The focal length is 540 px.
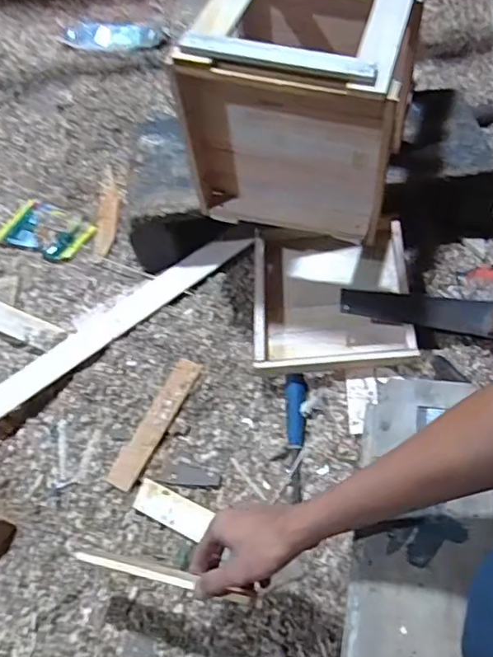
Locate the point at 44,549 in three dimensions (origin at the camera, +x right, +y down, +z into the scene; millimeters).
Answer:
(-221, 249, 644)

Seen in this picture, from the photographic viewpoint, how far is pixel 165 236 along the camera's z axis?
2.497ft

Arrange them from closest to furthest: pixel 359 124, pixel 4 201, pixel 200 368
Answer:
1. pixel 359 124
2. pixel 200 368
3. pixel 4 201

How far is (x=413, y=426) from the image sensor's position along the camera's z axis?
1.652 feet

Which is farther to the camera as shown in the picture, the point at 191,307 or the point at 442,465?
the point at 191,307

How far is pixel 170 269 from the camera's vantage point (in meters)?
0.79

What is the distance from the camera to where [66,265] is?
847 mm

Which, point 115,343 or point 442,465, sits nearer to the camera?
point 442,465

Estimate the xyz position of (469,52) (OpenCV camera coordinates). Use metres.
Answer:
(0.434, -0.534, 1.009)

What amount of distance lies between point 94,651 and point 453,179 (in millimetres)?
703

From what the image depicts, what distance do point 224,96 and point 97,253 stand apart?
14.40 inches

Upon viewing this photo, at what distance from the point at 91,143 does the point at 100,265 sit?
0.26 meters

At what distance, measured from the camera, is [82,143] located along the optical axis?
0.96 metres

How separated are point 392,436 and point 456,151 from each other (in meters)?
0.44

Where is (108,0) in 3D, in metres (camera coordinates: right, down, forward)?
(-0.255, -0.627, 1.096)

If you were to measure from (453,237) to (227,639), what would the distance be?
610 millimetres

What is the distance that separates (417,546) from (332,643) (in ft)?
0.61

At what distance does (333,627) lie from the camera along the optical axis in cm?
56.0

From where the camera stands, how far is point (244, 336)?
0.76 metres

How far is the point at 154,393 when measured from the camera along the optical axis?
709 millimetres

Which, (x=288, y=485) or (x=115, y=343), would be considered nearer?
(x=288, y=485)

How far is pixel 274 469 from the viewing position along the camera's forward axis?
26.35 inches

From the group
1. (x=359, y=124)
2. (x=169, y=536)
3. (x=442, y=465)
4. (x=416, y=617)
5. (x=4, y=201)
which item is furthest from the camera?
(x=4, y=201)
